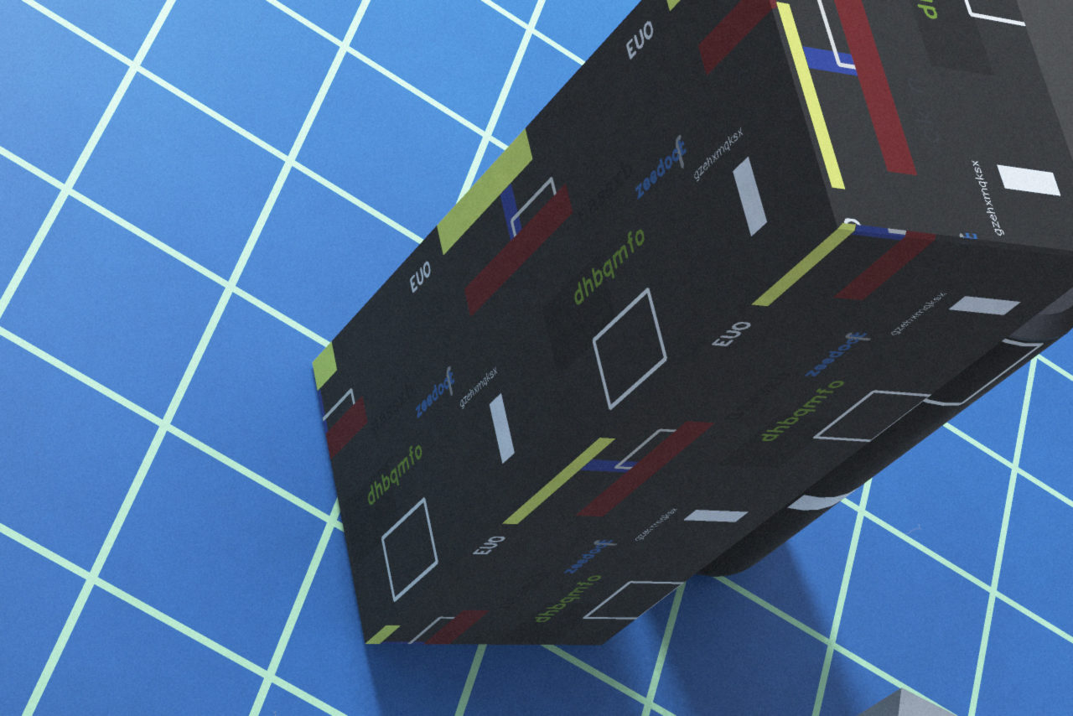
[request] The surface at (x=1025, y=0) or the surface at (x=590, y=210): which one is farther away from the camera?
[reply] The surface at (x=1025, y=0) is the farther one.
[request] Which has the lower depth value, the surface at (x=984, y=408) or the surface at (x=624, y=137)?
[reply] Going with the surface at (x=624, y=137).
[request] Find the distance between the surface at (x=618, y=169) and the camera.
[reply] Somewhere near 0.499 m.
